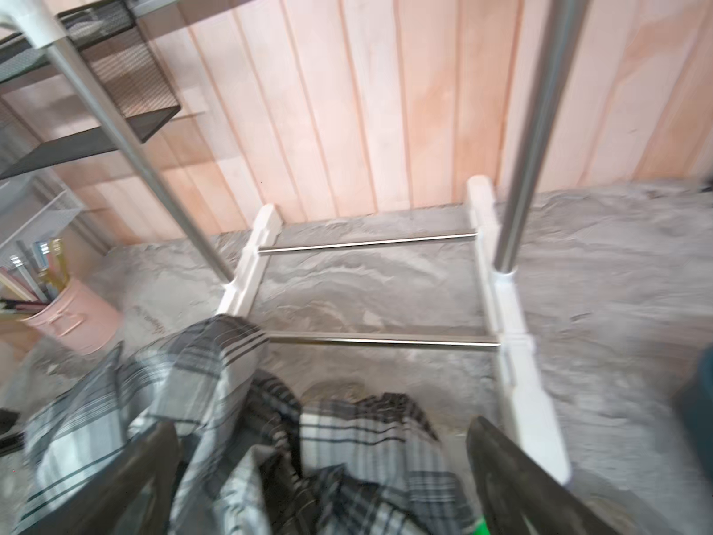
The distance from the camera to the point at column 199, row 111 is 48 cm.
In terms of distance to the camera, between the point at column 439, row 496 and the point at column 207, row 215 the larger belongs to the point at column 207, row 215.
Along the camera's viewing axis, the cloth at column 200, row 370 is 20 cm out.
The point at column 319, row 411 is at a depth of 24 cm.
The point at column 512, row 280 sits 36 cm from the camera.
